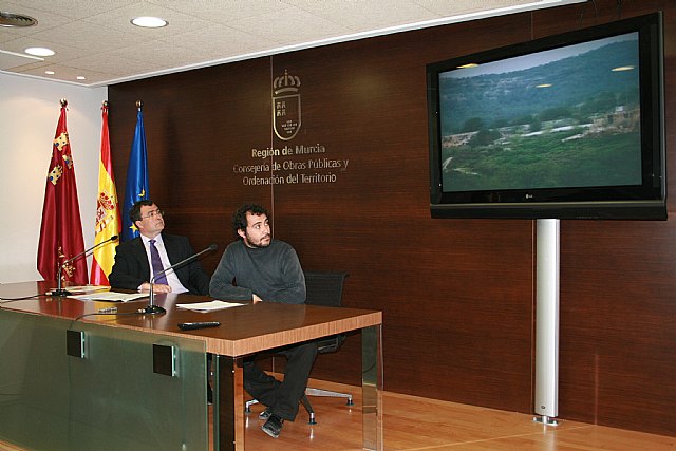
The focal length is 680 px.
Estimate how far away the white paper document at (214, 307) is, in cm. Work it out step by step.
Opposite edges: (181, 309), (244, 303)
Actual span ~ 34.1 cm
Span in the image = sqrt((244 - 181)**2 + (309 - 303)**2) = 63 px
Depth = focal length * actual span / span in the image = 680 * 34.1 / 63 = 368.1 cm
